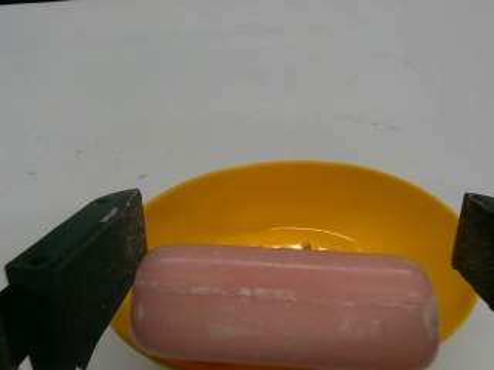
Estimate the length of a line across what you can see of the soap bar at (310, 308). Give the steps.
True span ≈ 6.6 cm
Edge pixels: (133, 299), (437, 316)
Span in the image = √((437 − 133)² + (316 − 299)²) = 304 px
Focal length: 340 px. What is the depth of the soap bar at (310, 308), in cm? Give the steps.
Distance from the camera = focal length × true span ÷ span in the image = 340 × 6.6 ÷ 304 = 7.4 cm
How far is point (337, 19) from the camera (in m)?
0.283
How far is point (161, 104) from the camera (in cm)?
22.2
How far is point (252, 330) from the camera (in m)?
0.071
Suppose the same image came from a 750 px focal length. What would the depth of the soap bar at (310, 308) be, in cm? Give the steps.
Distance from the camera = focal length × true span ÷ span in the image = 750 × 6.6 ÷ 304 = 16.3 cm
